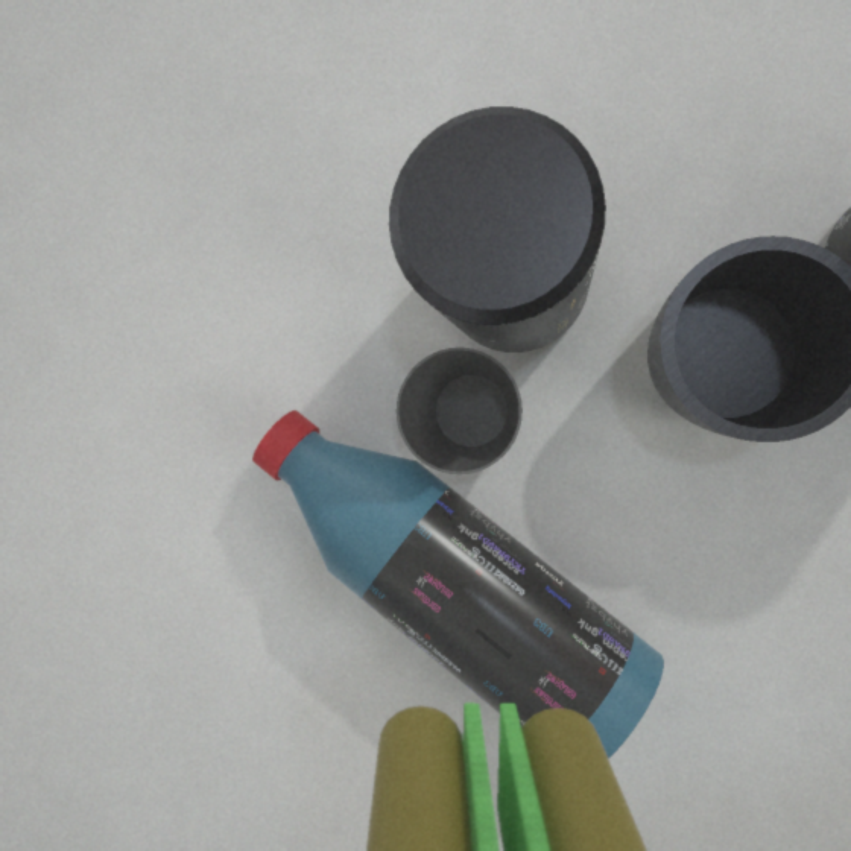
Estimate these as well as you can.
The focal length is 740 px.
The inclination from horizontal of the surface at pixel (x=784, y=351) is 0°.
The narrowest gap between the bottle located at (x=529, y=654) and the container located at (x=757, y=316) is 3.2 inches.
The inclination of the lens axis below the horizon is 80°.
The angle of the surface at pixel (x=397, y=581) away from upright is 77°.
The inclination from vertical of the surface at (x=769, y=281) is 4°.
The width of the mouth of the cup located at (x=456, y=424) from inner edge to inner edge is 1.9 inches.
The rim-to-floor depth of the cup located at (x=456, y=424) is 1.8 inches.
